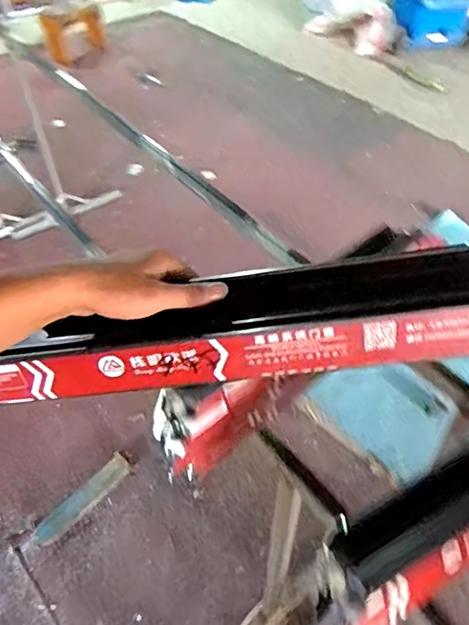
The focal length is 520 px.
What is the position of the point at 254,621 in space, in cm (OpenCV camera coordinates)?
(5.3, 83.6, 136.4)

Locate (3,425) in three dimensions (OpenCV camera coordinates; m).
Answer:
(-0.896, 0.445, 2.027)

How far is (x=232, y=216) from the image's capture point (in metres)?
1.437

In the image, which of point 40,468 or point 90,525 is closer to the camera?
point 90,525

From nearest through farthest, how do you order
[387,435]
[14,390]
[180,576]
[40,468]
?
[14,390]
[180,576]
[387,435]
[40,468]

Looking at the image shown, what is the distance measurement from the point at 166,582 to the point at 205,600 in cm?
13.1

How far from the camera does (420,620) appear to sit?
133.8cm

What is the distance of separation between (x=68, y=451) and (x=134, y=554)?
1.949ft

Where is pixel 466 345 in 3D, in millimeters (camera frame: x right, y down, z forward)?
(194, 28, 426)

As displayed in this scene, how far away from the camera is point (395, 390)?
1.800 meters

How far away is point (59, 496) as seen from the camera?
66.75 inches

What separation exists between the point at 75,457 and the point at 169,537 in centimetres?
59.6

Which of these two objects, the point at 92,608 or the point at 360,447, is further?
the point at 360,447

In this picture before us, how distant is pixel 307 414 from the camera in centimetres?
189.8

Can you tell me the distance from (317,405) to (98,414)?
0.850 metres

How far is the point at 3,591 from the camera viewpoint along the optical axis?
1.514 m

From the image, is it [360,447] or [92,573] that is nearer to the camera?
[92,573]

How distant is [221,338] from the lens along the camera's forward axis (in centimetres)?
44.3

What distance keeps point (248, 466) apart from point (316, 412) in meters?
0.371

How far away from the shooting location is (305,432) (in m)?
1.896

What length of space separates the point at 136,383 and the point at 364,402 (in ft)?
4.883

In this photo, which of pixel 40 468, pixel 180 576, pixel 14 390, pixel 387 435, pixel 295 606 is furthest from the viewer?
pixel 40 468

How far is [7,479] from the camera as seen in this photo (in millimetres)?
1959
